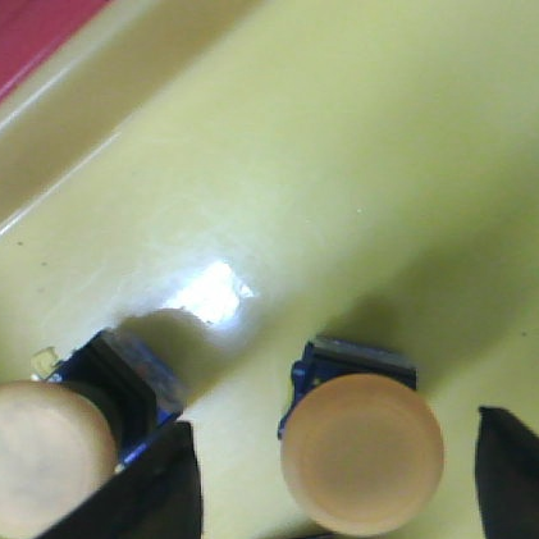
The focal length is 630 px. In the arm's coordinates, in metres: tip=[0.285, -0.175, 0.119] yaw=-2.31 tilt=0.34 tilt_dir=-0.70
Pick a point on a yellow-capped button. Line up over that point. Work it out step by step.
Yellow-capped button: pixel (362, 451)
Spot straight below the gripper: (349, 425)
Offset right in the image ~ 0.003 m
Offset up in the image ~ -0.006 m
Image right, in the arm's axes = (cos(yaw), sin(yaw)) = (cos(-2.31), sin(-2.31)) = (-0.674, -0.739)
Image up, in the arm's axes = (-sin(yaw), cos(yaw)) = (0.739, -0.674)
Move = offset right * image right + offset up * image up = 0.003 * (-0.674, -0.739) + (-0.006) * (0.739, -0.674) = (-0.006, 0.002) m
Goal = tip + move = (0.285, -0.175) + (-0.006, 0.002) = (0.279, -0.173) m
Distance to move = sqrt((-0.006)**2 + 0.002**2) = 0.006 m
Lined up before moving (within 0.02 m)? 0.006 < 0.02, so yes
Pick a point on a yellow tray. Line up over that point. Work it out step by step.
Yellow tray: pixel (478, 168)
Spot straight below the gripper: (349, 425)
Offset right in the image ~ 0.046 m
Offset up in the image ~ 0.072 m
Image right, in the arm's axes = (cos(yaw), sin(yaw)) = (cos(-2.31), sin(-2.31)) = (-0.674, -0.739)
Image up, in the arm's axes = (-sin(yaw), cos(yaw)) = (0.739, -0.674)
Move = offset right * image right + offset up * image up = 0.046 * (-0.674, -0.739) + 0.072 * (0.739, -0.674) = (0.022, -0.083) m
Goal = tip + move = (0.285, -0.175) + (0.022, -0.083) = (0.307, -0.258) m
Distance to move = sqrt(0.022**2 + (-0.083)**2) = 0.086 m
Lined up before moving (within 0.02 m)? 0.086 >= 0.02, so no
